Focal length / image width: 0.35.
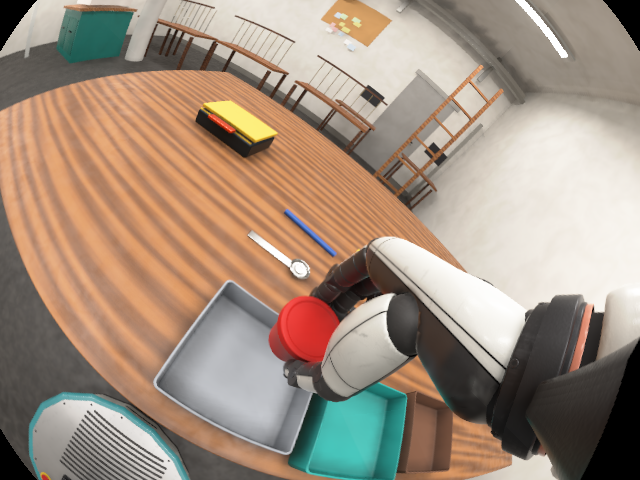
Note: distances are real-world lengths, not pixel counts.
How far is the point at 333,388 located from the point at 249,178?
0.596 m

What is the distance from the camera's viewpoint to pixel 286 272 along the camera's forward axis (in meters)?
0.482

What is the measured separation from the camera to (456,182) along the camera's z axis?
353.4cm

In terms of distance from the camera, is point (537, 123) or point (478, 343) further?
point (537, 123)

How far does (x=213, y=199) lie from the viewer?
1.562 feet

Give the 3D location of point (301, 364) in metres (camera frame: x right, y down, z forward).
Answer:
(-0.015, 0.100, 0.161)

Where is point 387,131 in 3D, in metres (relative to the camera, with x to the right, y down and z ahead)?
(1.419, -2.282, 4.184)

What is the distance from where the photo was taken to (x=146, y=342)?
0.759 ft

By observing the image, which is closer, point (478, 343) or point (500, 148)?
point (478, 343)

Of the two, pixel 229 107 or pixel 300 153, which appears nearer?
pixel 229 107

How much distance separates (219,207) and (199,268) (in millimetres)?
169

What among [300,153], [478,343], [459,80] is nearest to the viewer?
[478,343]

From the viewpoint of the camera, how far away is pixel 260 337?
350 mm

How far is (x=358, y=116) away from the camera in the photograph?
3.537 metres

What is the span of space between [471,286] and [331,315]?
163 millimetres

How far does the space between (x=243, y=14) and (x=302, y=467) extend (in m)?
6.722

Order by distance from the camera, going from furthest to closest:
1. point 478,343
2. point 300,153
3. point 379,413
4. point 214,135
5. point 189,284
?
point 300,153, point 214,135, point 379,413, point 189,284, point 478,343

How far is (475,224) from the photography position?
8.116ft

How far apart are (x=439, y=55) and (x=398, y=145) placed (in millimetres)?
2265

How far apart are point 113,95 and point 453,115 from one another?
201.91 inches

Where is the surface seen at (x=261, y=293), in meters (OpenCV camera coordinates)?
(-0.112, 0.103, 0.412)

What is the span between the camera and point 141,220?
33.0 cm

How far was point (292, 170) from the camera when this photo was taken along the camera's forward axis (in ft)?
2.551
